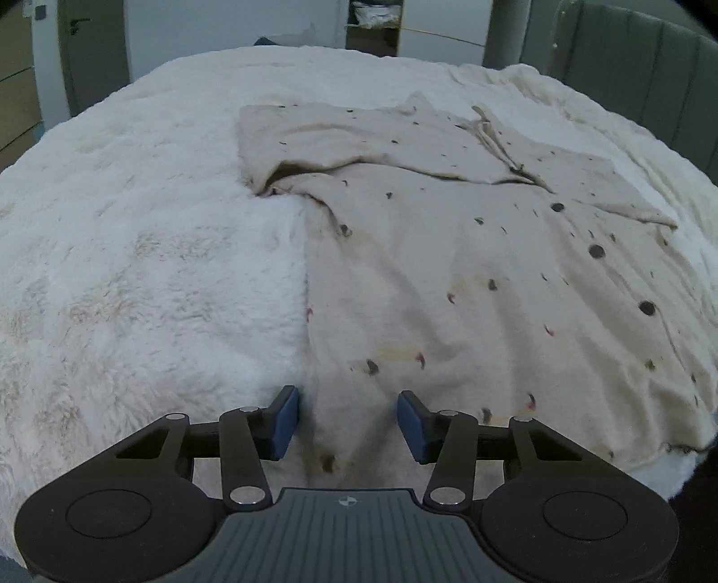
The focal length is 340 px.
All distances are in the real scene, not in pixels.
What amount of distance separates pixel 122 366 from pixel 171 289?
5.8 centimetres

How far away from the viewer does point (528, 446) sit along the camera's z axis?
7.4 cm

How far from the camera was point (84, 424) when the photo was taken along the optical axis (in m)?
0.126

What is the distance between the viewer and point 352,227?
0.208 metres

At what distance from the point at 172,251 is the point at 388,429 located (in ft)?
0.605

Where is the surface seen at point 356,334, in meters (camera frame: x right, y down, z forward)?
(0.004, 0.011, 0.151)

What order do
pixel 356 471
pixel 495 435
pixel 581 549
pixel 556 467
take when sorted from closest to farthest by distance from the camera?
pixel 581 549
pixel 556 467
pixel 495 435
pixel 356 471

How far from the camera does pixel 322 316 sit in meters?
0.162

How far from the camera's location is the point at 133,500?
0.160 feet

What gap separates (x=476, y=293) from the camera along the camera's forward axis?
0.170 metres

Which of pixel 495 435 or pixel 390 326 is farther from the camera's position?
pixel 390 326

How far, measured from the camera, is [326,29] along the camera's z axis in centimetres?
158.0

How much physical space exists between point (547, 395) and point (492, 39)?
239.0 centimetres

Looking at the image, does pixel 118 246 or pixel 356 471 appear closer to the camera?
pixel 356 471

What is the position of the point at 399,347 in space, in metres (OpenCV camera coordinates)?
(0.023, 0.016, 0.148)

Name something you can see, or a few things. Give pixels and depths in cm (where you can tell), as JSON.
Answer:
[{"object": "fluffy white blanket", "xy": [134, 268], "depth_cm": 19.9}, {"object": "spotted buttoned shirt", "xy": [448, 250]}]

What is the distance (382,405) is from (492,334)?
0.222ft

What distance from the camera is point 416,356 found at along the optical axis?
14.6 centimetres
